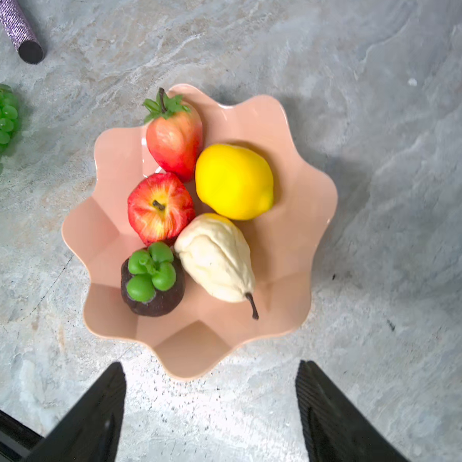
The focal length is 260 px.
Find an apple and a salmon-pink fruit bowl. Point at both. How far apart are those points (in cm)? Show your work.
Apple: at (159, 201), depth ≈ 23.6 cm
Salmon-pink fruit bowl: at (198, 334), depth ≈ 23.2 cm
Difference in the image plane ≈ 11.7 cm
Depth difference = 23.6 - 23.2 = 0.4 cm
Total distance = sqrt(difference in the image plane^2 + depth difference^2) = sqrt(11.7^2 + 0.4^2) = 11.7 cm
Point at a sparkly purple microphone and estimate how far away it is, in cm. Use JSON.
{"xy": [28, 42], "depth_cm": 40.2}
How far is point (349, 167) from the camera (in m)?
0.272
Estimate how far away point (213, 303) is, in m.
0.252
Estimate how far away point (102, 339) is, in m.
0.297
